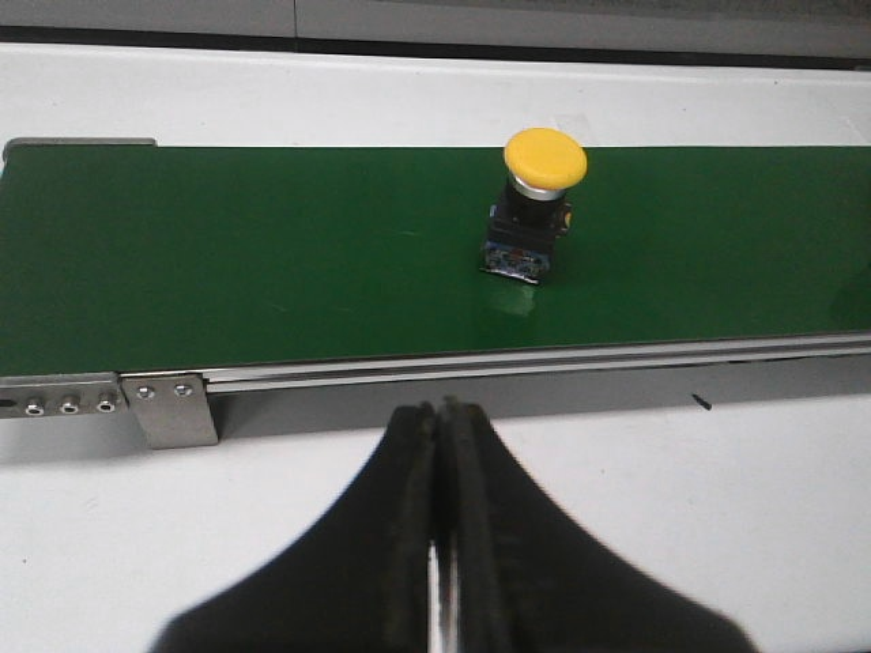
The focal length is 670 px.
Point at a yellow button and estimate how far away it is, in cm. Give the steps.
Pixel: (542, 157)
Edges: (505, 159), (585, 159)
Apparent size = 585 − 505 = 80 px
True size ≈ 3.7 cm
Distance = focal length × true size / apparent size = 670 × 3.7 / 80 = 31.0 cm
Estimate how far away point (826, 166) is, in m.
0.448
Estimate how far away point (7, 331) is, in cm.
29.7
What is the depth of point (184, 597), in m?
0.301
